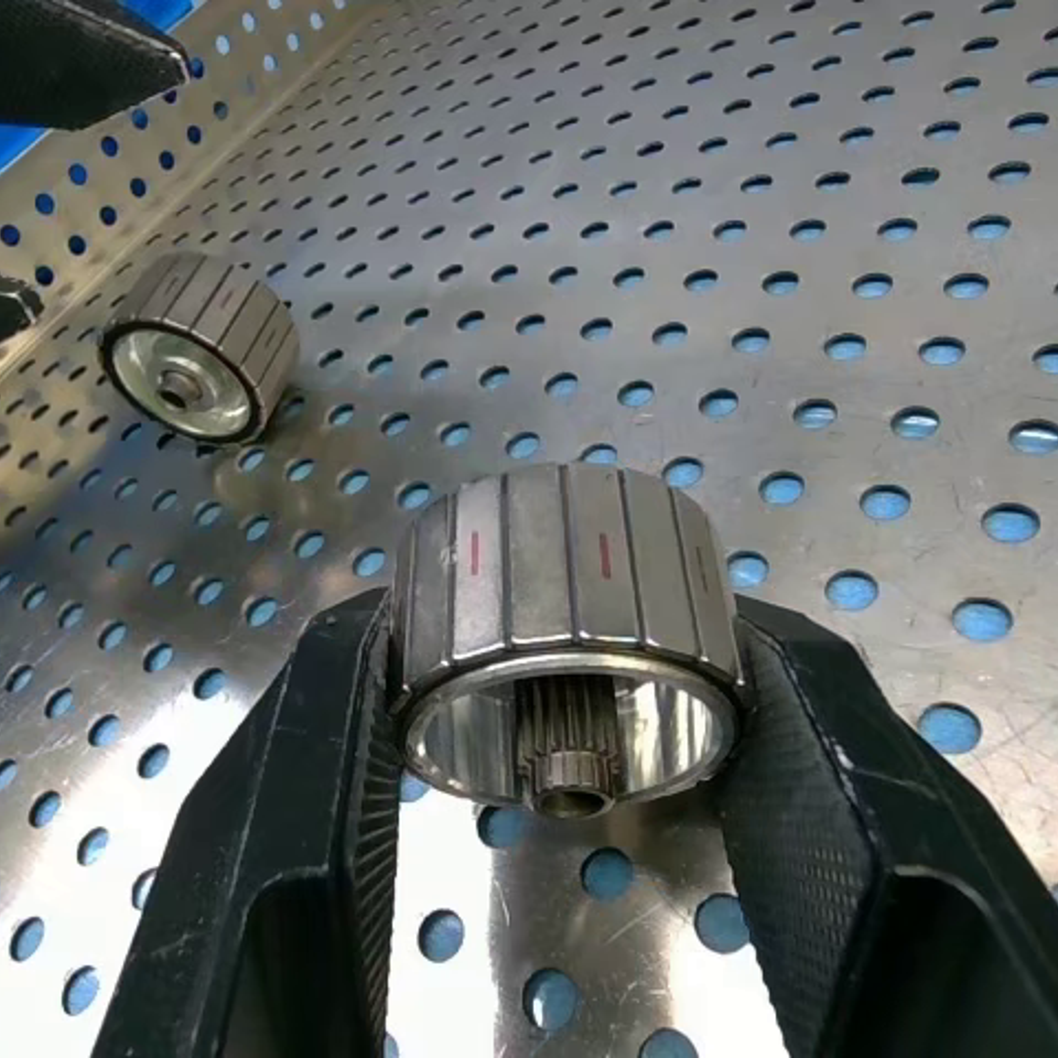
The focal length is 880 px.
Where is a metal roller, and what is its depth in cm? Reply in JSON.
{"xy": [587, 721], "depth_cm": 9.4}
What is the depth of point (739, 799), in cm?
8.8
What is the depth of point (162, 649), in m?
0.181
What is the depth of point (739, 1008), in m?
0.100
